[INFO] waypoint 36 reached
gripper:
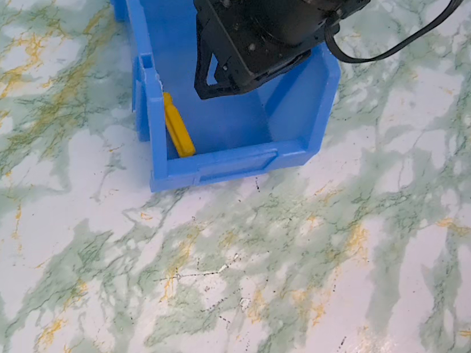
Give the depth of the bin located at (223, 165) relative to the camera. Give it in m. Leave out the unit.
0.34
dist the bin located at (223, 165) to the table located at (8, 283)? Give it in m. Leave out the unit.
0.21
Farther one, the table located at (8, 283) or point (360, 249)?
point (360, 249)
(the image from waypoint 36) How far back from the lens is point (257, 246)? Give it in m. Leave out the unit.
0.38
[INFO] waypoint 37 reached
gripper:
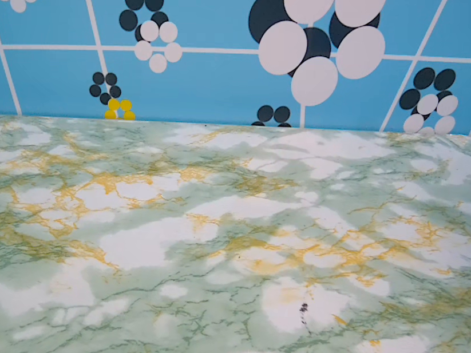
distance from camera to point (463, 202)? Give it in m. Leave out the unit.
0.39
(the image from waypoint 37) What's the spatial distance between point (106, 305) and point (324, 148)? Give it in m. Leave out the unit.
0.29
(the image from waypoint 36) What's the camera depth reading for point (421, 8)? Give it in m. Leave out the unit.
0.55
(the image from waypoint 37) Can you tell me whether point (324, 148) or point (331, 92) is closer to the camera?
point (324, 148)
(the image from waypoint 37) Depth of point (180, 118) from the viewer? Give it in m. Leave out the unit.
0.49
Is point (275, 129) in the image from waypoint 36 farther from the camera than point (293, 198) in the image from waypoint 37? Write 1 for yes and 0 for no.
1
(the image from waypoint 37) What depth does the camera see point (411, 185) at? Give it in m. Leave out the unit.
0.41
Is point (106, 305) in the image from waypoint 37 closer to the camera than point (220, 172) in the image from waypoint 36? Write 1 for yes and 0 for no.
1
